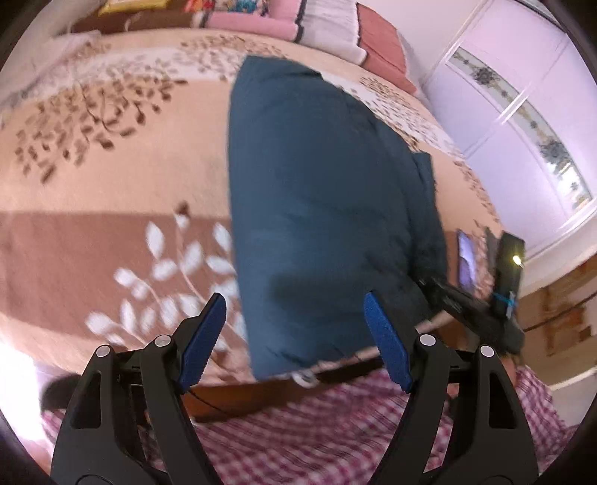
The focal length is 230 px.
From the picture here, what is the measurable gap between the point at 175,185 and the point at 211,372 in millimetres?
203

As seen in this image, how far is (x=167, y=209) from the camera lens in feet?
0.715

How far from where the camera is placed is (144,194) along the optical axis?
21.2 centimetres

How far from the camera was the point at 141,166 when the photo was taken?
0.735 ft

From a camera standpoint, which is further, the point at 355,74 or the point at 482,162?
the point at 482,162

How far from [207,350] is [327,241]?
116 mm

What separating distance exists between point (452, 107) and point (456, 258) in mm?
1690

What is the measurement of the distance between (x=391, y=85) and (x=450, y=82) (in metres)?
1.060

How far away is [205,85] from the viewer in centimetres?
33.9

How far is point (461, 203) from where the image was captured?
0.503m

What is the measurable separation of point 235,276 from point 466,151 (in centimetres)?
180.1

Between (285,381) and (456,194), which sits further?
(456,194)

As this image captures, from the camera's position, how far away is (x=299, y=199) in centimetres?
17.6

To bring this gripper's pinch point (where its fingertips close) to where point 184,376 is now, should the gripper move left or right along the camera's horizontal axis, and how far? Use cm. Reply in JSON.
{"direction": "left", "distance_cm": 3.7}

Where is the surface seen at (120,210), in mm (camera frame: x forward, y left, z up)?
(194, 191, 31)

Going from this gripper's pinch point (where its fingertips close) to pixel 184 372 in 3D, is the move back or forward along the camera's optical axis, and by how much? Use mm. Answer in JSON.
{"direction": "back", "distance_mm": 70}

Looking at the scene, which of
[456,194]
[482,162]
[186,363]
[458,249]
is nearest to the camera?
[186,363]

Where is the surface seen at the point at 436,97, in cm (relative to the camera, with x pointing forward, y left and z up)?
(137.7, -120.2, 119.8)

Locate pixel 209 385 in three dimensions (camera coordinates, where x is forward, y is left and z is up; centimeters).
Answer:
(16.6, 7.8, -13.3)

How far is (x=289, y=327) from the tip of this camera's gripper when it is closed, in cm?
3.7

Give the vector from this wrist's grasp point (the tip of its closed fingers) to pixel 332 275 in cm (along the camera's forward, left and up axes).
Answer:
(3.4, -2.7, 0.8)

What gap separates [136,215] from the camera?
201mm

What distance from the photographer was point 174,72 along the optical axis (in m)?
0.333

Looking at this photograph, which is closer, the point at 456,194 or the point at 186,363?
the point at 186,363

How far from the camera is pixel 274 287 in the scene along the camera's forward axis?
0.163 metres

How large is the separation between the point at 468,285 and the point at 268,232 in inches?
16.64

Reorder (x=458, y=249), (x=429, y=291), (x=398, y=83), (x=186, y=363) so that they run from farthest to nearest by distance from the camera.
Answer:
1. (x=398, y=83)
2. (x=458, y=249)
3. (x=429, y=291)
4. (x=186, y=363)
